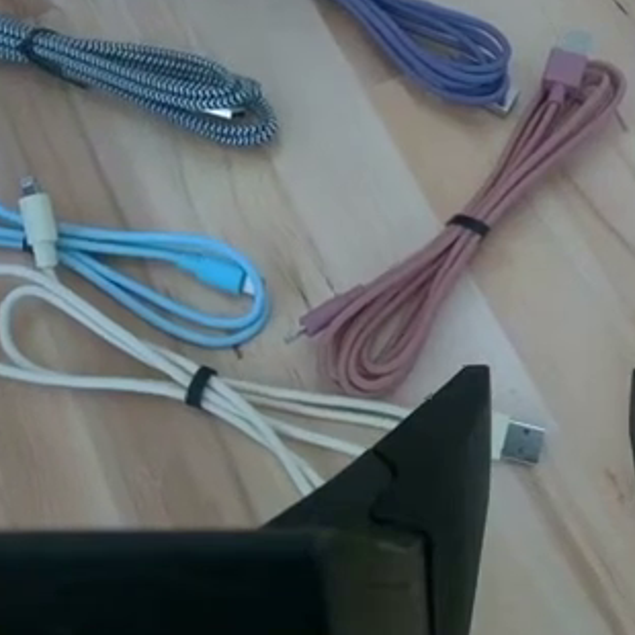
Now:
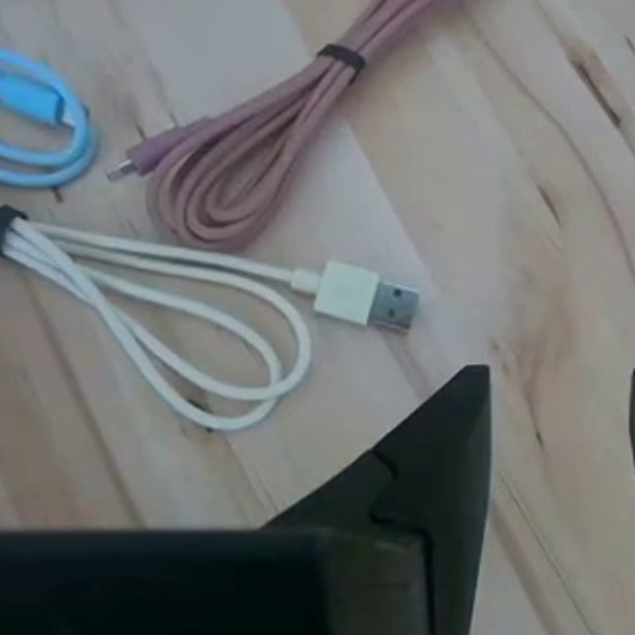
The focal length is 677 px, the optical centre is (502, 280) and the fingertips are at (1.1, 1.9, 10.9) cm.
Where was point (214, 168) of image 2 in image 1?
[367, 327]
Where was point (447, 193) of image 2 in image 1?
[562, 339]
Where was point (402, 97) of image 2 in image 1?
[519, 256]
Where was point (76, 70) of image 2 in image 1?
[255, 249]
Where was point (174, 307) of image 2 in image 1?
[336, 450]
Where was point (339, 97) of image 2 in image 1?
[468, 260]
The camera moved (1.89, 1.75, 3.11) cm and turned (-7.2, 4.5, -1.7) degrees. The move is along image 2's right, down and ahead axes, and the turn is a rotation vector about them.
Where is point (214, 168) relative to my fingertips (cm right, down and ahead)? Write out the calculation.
Same point in image 1: (367, 327)
Lens distortion: small
Corrected for the turn = (367, 327) rotated by (7.2, -4.5, 1.7) degrees = (311, 237)
Parallax in x = 311 − 214 = 97 px
Pixels from centre = 311 − 502 = -191 px
Depth = (focal length × move right − pixels from centre × move ahead) ÷ parallax = (677 × 1.89 − (-191) × 3.11) ÷ 97 = (1279.53 − (-594.01)) ÷ 97 = 1873.54 ÷ 97 = 19.3 cm
Right of the camera = (x − centre x) × depth ÷ focal length = (214 − 502) × 19.3 ÷ 677 = -8.2 cm
Down from the camera = (y − centre y) × depth ÷ focal length = (168 − 280) × 19.3 ÷ 677 = -3.2 cm
From the fingertips = (right, down, depth) − fingertips = (-8.2, -3.2, 19.3) − (1.1, 1.9, 10.9) = (-9.3, -5.1, 8.4) cm
Between the fingers? no
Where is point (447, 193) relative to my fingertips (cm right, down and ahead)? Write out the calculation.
Same point in image 1: (562, 339)
Lens distortion: small
Corrected for the turn = (562, 339) rotated by (7.2, -4.5, 1.7) degrees = (508, 255)
Parallax in y = 255 − 193 = 62 px
Pixels from centre = 255 − 280 = -25 px
Depth = (focal length × move down − pixels from centre × move ahead) ÷ parallax = (677 × 1.75 − (-25) × 3.11) ÷ 62 = (1184.75 − (-77.75)) ÷ 62 = 1262.5 ÷ 62 = 20.4 cm
Right of the camera = (x − centre x) × depth ÷ focal length = (447 − 502) × 20.4 ÷ 677 = -1.7 cm
Down from the camera = (y − centre y) × depth ÷ focal length = (193 − 280) × 20.4 ÷ 677 = -2.6 cm
From the fingertips = (right, down, depth) − fingertips = (-1.7, -2.6, 20.4) − (1.1, 1.9, 10.9) = (-2.8, -4.5, 9.5) cm
Between the fingers? no
